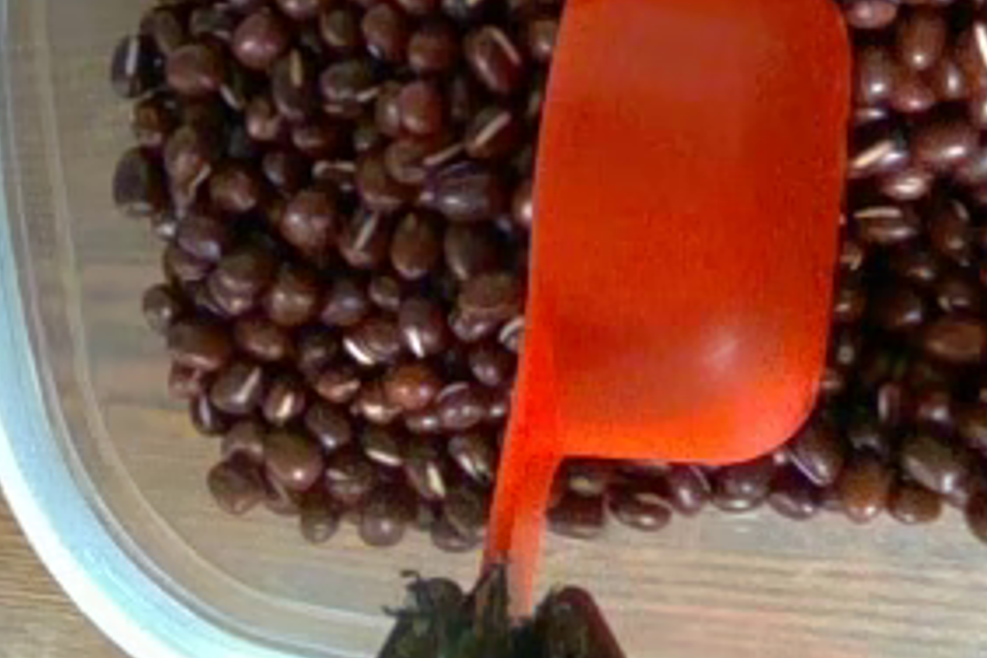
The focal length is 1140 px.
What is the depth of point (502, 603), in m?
0.09
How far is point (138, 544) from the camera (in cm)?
13.2
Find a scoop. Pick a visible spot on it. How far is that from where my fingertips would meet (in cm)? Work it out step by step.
Where the fingertips would meet: pixel (519, 644), depth ≈ 9.5 cm
Scoop: pixel (698, 75), depth ≈ 11.0 cm
Forward = object depth - fingertip depth = 11.0 - 9.5 = 1.5 cm
Right of the fingertips ≈ 1.7 cm
Down from the fingertips ≈ -4.9 cm
Total distance = sqrt(forward^2 + right^2 + down^2) = sqrt(1.5^2 + 1.7^2 + (-4.9)^2) = 5.4 cm
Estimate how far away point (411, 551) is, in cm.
14.7
